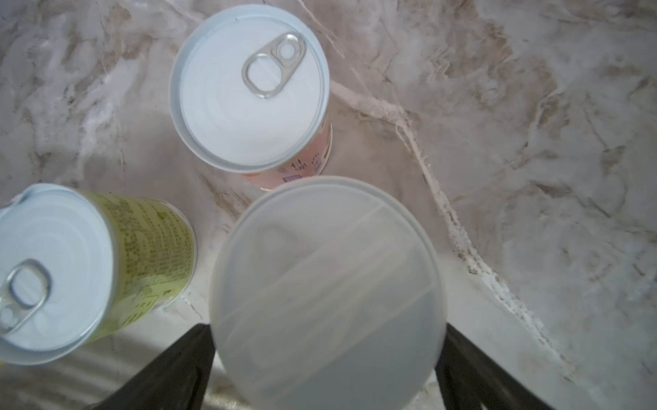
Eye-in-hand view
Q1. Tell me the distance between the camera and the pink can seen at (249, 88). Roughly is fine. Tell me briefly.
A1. That's 4 inches.

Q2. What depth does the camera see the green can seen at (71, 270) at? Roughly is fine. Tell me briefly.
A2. 4 inches, roughly.

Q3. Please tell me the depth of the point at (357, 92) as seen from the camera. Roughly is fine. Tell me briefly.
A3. I'd say 7 inches.

